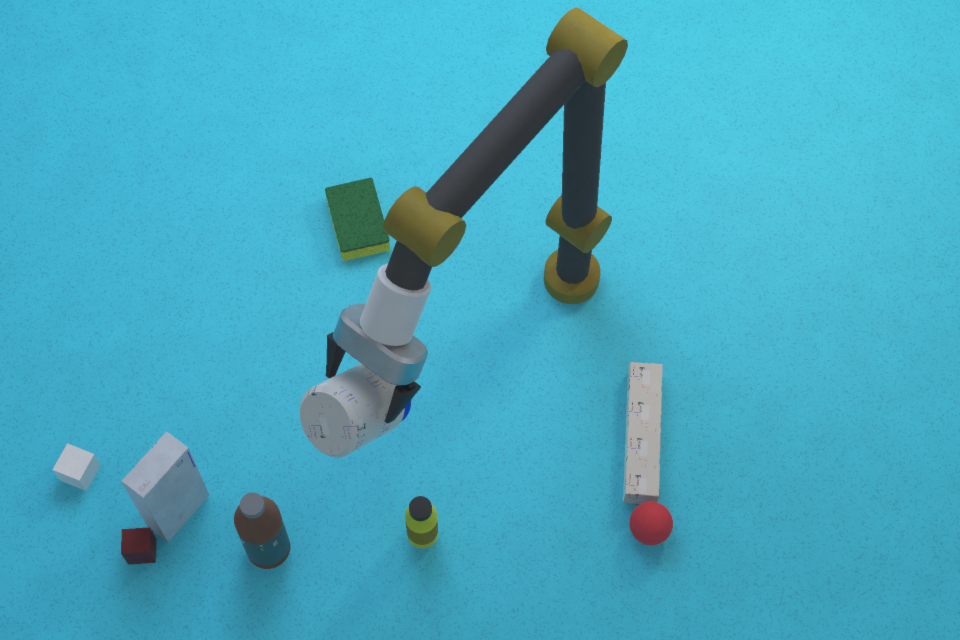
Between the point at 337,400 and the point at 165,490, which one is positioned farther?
the point at 165,490

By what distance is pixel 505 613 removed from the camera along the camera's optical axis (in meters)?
2.036

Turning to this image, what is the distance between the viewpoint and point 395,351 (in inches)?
68.61

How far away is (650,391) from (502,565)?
1.044 ft

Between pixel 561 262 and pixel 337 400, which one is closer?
pixel 337 400

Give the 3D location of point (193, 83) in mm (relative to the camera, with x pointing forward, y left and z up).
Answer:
(2408, 448, 370)

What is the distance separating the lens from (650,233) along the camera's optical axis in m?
2.293

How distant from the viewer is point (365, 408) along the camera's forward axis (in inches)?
69.98

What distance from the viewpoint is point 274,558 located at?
6.662 feet

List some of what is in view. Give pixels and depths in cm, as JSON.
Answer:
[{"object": "box", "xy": [643, 433], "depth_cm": 211.2}]

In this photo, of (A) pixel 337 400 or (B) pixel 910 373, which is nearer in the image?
(A) pixel 337 400

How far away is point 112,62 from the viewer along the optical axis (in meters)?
2.425

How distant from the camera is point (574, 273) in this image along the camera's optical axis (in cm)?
218.7

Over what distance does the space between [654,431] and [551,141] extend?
0.512 m

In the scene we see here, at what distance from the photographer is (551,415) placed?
2162 millimetres

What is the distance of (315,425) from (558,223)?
48.4cm

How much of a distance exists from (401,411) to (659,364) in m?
0.498

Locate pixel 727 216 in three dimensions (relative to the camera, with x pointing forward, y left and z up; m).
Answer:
(2.306, -0.371, 0.155)
